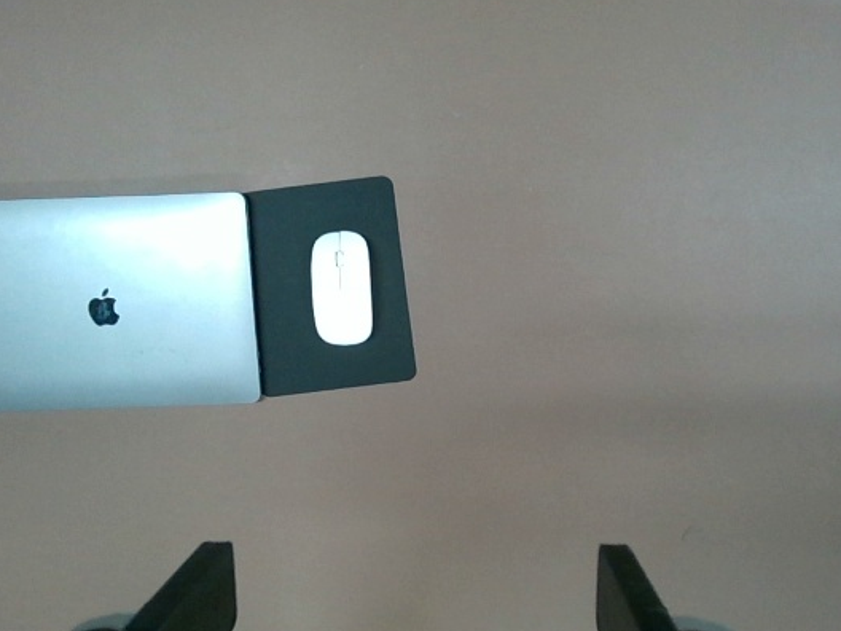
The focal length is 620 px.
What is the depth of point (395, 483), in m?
0.657
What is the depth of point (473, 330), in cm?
63.7
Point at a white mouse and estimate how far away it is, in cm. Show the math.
Position in the image: (341, 263)
Edge pixels: (338, 231), (344, 344)
Size in pixels = √((344 - 338)² + (344 - 231)²) = 113 px
Actual size ≈ 11.3 cm
Distance from the camera = focal length · actual size / size in pixels = 620 · 11.3 / 113 = 62.0 cm
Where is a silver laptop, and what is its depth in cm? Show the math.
Position in the image: (93, 303)
Edge pixels: (95, 199), (102, 407)
Size in pixels = √((102 - 95)² + (407 - 199)²) = 208 px
Actual size ≈ 20.9 cm
Distance from the camera = focal length · actual size / size in pixels = 620 · 20.9 / 208 = 62.3 cm
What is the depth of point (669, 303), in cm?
63.8
